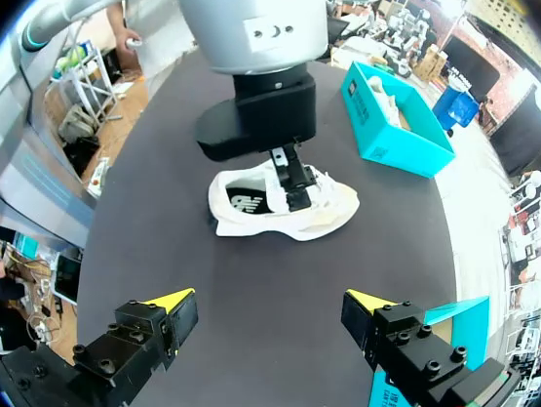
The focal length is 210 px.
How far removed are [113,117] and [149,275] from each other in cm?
199.5

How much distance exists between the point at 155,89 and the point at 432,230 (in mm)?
1225

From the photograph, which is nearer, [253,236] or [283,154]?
[283,154]

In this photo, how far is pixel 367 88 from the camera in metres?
0.469

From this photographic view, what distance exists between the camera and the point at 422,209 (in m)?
0.476

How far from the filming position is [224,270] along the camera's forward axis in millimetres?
344

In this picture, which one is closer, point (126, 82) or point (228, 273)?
point (228, 273)

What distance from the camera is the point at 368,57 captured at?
261.3 cm

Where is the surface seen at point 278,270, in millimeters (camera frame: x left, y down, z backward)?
(-14, 121, -357)

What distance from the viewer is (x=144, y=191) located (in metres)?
0.388

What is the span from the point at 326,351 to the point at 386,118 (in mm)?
511

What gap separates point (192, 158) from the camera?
439 mm

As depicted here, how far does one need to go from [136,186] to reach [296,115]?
1.297 ft

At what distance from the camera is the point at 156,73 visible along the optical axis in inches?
27.23

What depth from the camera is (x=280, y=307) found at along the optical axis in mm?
327

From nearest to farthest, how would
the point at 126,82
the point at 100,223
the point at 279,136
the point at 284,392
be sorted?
1. the point at 279,136
2. the point at 284,392
3. the point at 100,223
4. the point at 126,82

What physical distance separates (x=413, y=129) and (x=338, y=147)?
0.403 metres

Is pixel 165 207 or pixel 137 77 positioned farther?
pixel 137 77

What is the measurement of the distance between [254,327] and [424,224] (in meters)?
0.506

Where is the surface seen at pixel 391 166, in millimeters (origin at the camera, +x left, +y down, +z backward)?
(-353, -114, -522)

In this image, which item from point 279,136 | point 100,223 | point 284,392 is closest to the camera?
point 279,136

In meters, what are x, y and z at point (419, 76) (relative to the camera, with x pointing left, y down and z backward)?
(-3.480, -3.089, -3.181)

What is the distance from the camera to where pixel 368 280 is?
36.8 cm
